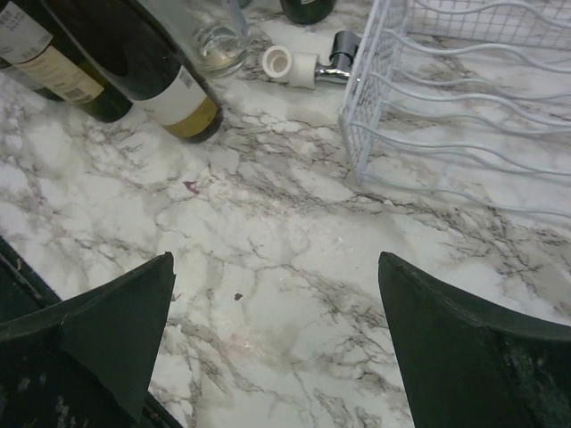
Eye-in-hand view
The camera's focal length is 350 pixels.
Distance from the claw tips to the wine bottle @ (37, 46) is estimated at 37.7 centimetres.
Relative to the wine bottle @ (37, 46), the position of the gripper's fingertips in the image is lower.
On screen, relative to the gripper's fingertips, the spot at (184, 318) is lower.
